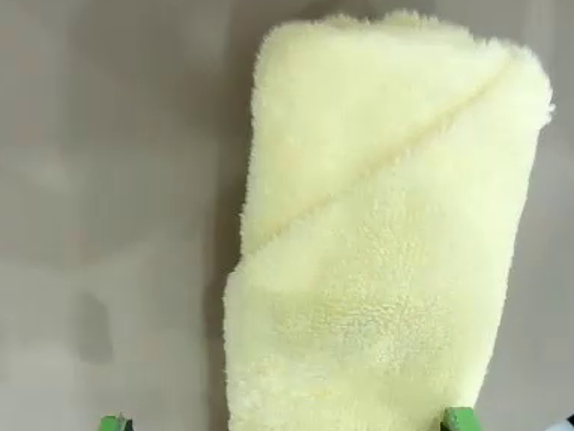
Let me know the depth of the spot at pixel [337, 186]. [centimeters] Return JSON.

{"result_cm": 12.7}

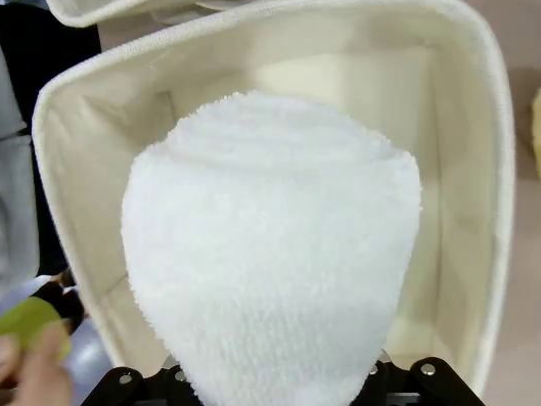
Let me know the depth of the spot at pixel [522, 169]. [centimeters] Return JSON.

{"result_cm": 22.8}

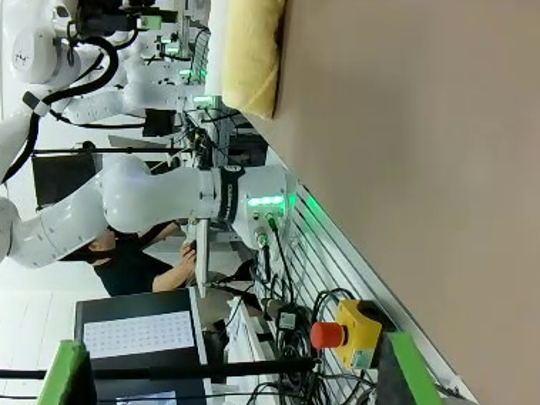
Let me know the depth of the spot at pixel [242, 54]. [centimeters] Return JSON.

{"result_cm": 69.2}

